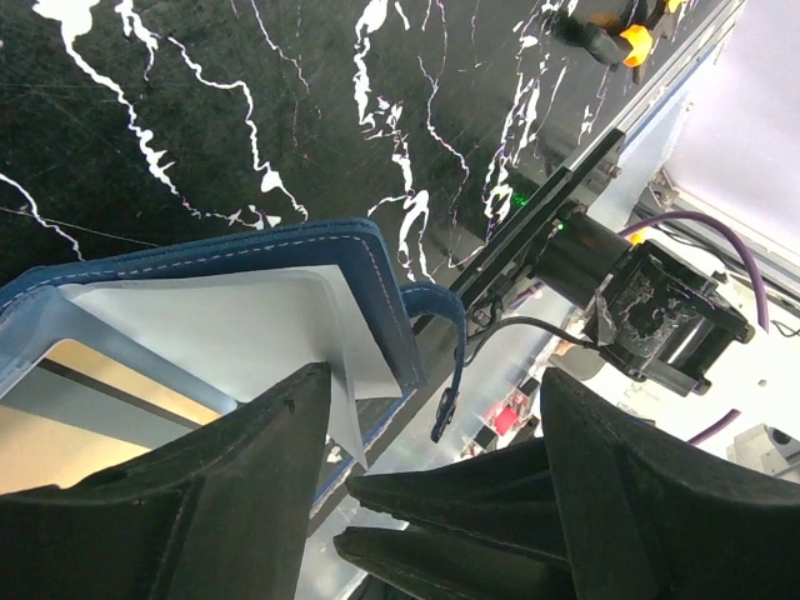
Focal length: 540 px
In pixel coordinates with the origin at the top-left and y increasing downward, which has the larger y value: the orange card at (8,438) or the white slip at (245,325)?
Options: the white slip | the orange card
the orange card
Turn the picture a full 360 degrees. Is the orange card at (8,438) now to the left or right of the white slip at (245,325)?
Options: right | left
left
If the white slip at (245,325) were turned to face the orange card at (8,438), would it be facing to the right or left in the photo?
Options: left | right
left
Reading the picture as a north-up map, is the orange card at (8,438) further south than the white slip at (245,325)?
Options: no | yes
yes
